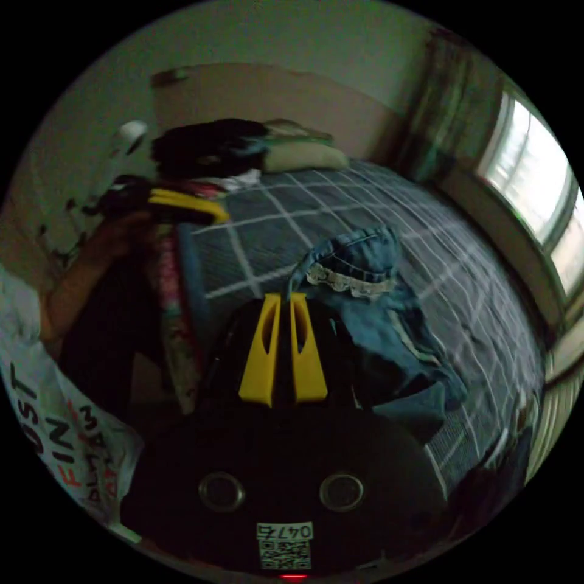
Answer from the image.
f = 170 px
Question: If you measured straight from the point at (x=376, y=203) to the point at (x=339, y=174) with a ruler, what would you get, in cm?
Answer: 33.2 centimetres.

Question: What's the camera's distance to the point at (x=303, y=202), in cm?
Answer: 59.1 centimetres.

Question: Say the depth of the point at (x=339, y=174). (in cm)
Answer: 84.7 centimetres.

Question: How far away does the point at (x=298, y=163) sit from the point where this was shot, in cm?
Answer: 71.9 centimetres.

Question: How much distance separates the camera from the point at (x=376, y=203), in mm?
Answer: 708 millimetres.

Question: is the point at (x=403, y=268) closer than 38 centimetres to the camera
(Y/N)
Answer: N.

